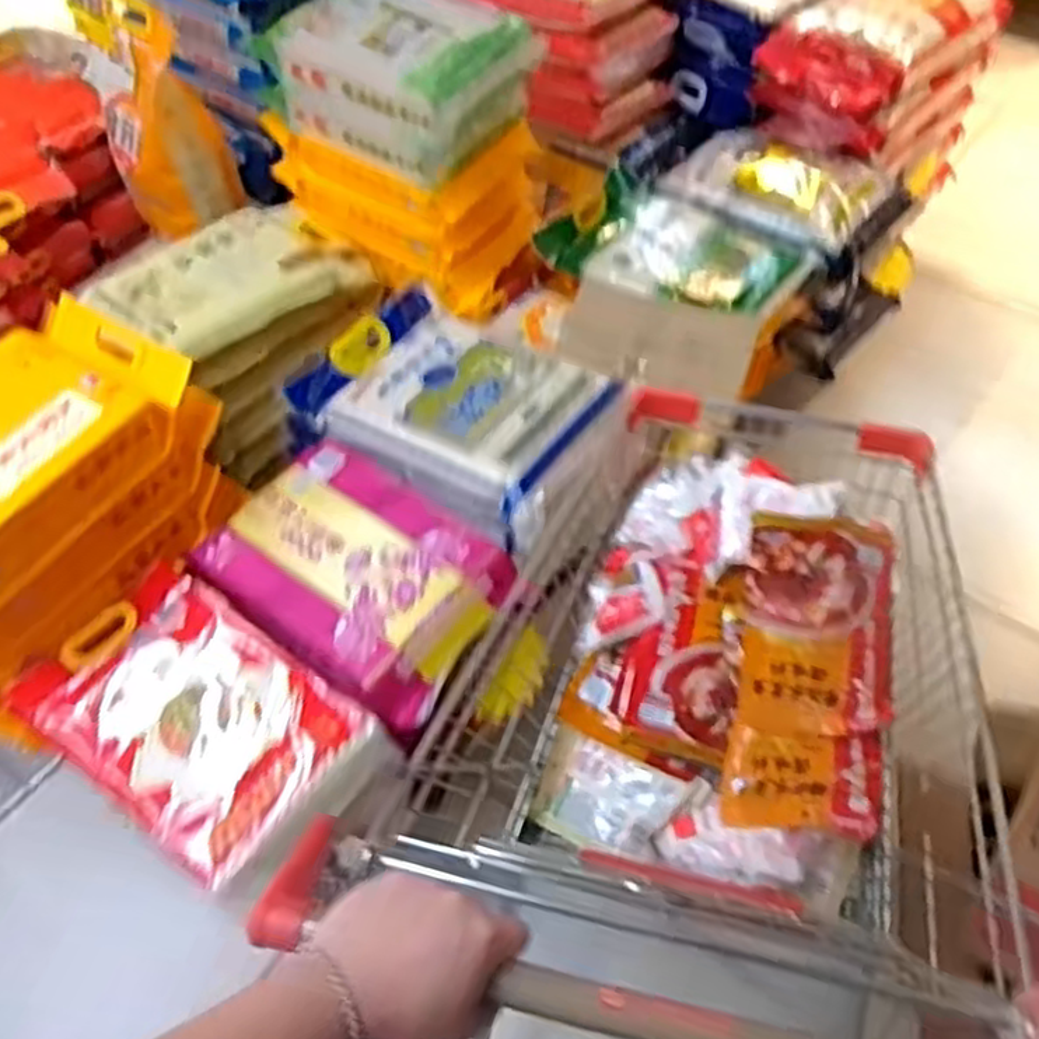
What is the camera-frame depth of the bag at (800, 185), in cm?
172.5
